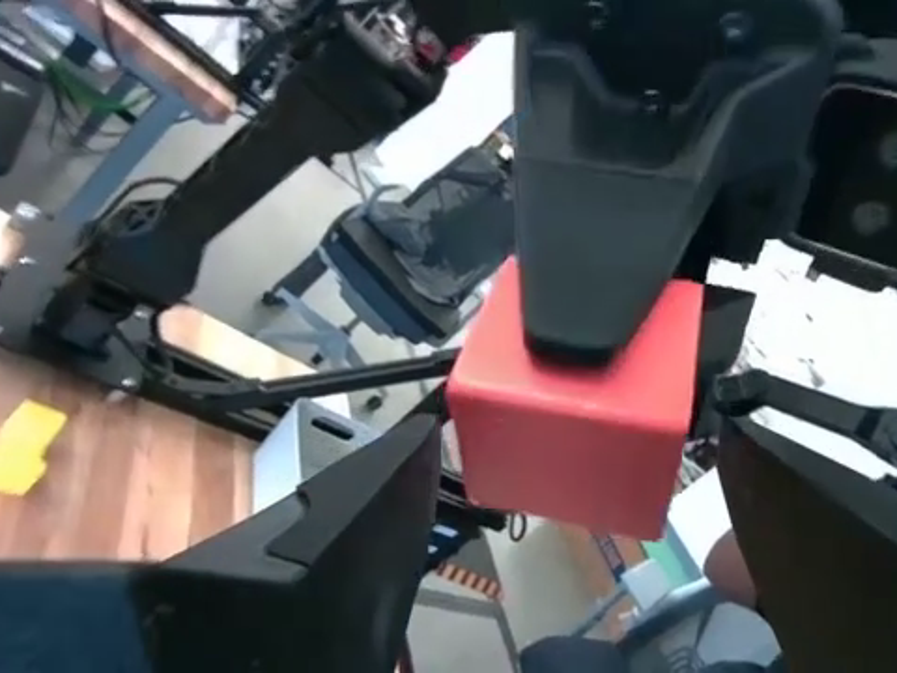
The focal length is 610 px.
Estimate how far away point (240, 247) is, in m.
2.682
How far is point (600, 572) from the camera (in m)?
3.443
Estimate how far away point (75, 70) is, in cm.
233.3
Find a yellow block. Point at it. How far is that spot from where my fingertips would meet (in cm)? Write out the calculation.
Where the fingertips would meet: at (592, 448), depth ≈ 11.0 cm
Yellow block: at (12, 470), depth ≈ 44.2 cm
Ahead = object depth − fingertip depth = 44.2 − 11.0 = 33.2 cm
Right of the fingertips ≈ -39.7 cm
Down from the fingertips ≈ 7.5 cm
Straight-line distance = √(ahead² + right² + down²) = √(33.2² + (-39.7)² + 7.5²) = 52.3 cm
